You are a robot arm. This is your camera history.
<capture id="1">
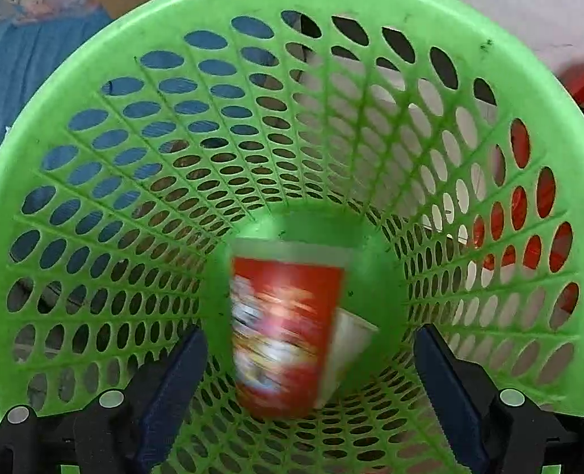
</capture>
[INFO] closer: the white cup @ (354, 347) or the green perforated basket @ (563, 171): The green perforated basket
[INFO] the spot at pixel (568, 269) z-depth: 102 millimetres
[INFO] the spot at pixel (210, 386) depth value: 245 millimetres
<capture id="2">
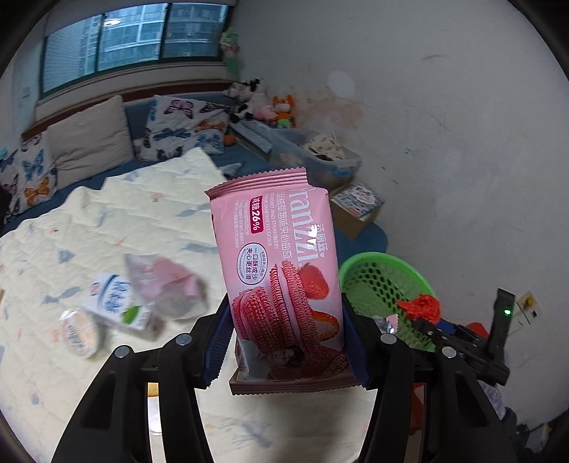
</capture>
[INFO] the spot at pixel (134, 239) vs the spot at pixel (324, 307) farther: The spot at pixel (134, 239)
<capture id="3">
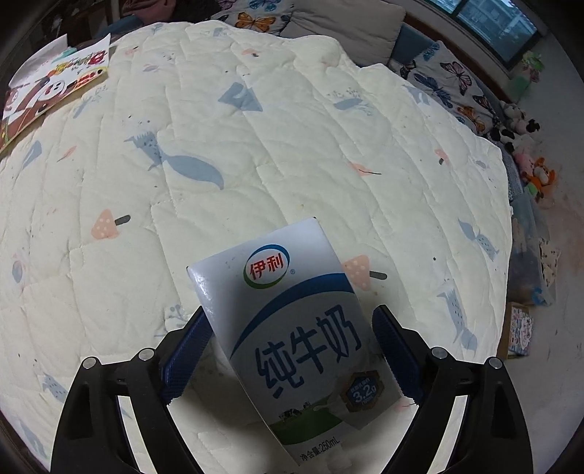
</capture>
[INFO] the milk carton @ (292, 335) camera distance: 86 millimetres
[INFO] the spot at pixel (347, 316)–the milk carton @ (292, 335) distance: 26 millimetres
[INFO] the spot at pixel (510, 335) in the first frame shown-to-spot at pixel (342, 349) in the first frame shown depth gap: 123 millimetres
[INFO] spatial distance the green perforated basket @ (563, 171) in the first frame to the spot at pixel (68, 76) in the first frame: 208 millimetres
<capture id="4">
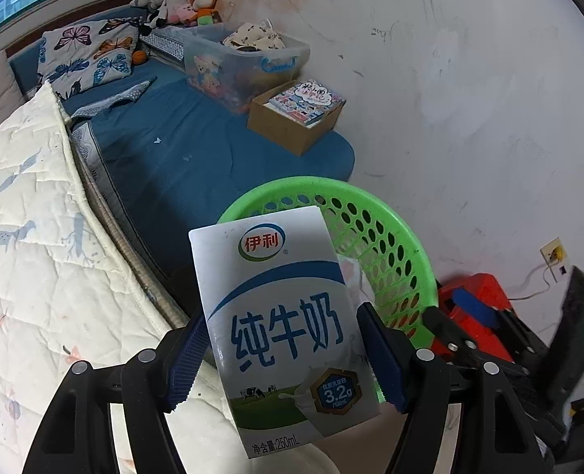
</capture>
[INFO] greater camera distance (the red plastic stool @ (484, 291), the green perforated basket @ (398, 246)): The red plastic stool
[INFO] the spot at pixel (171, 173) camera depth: 599 millimetres
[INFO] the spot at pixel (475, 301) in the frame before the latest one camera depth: 170 millimetres
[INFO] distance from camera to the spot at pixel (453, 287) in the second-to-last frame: 166 millimetres
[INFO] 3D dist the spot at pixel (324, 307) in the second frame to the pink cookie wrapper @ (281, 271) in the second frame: 25 millimetres
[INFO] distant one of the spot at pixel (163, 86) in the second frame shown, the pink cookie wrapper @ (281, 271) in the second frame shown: The spot at pixel (163, 86) in the second frame shown
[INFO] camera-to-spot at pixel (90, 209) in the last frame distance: 185 millimetres
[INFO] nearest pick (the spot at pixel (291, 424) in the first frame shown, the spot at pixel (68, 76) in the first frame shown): The spot at pixel (68, 76) in the first frame shown
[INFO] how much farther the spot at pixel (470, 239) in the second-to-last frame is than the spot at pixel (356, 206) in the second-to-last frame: 28 millimetres
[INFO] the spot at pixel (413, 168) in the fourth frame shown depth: 759 millimetres
